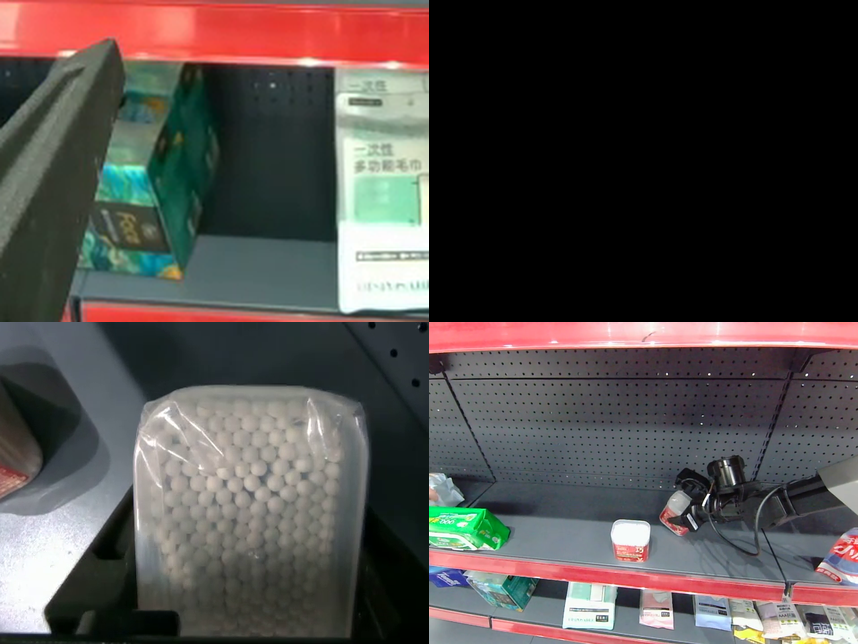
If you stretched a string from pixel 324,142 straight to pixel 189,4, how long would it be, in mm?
About 463 mm apart.
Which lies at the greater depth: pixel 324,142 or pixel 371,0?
That would be pixel 324,142.
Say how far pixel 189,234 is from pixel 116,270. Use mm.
It comes to 88 mm.
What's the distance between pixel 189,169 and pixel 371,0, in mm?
My estimate is 385 mm.
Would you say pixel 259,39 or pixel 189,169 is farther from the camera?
Pixel 189,169 is more distant.
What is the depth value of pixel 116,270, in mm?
Estimated at 775 mm.
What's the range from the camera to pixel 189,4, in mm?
Pixel 189,4 sits about 421 mm away.
